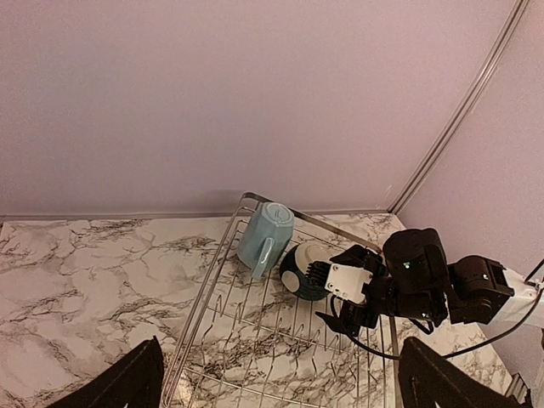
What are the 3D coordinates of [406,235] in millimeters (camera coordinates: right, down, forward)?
(160, 31, 329)

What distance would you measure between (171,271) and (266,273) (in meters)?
0.184

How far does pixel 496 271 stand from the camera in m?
0.293

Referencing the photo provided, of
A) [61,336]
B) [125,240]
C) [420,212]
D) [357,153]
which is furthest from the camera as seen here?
[420,212]

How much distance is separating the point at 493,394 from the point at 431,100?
0.808 metres

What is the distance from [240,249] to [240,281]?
2.41 inches

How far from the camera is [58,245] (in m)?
0.401

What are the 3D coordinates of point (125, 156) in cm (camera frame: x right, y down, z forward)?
(-26.9, -9.3, 45.4)

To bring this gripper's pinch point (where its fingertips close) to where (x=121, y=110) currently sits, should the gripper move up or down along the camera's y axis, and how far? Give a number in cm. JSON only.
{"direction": "up", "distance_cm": 21.1}

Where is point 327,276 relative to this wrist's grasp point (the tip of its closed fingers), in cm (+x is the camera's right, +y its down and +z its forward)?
(6.5, 3.5, 27.3)

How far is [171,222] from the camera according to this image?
0.555m

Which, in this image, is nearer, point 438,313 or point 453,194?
point 438,313

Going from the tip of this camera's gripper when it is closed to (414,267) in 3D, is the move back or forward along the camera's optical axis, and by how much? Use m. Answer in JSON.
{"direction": "forward", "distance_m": 0.209}

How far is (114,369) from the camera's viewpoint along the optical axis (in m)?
0.068

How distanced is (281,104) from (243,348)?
435 millimetres

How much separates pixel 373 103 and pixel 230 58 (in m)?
0.354

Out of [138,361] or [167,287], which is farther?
[167,287]

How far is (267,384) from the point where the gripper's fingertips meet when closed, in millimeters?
357

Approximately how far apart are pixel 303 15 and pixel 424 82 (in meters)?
0.396

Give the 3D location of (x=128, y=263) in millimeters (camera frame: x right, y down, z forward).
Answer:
(-256, 94, 444)

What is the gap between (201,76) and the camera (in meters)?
0.416

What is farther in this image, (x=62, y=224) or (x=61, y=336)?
(x=62, y=224)

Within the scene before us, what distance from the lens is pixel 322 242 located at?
2.261 feet

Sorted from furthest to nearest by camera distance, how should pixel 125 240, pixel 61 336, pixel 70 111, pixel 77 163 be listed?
pixel 125 240
pixel 77 163
pixel 70 111
pixel 61 336

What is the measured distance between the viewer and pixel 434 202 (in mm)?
867

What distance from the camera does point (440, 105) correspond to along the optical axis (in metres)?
0.708

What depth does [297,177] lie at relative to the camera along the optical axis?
67.9 centimetres
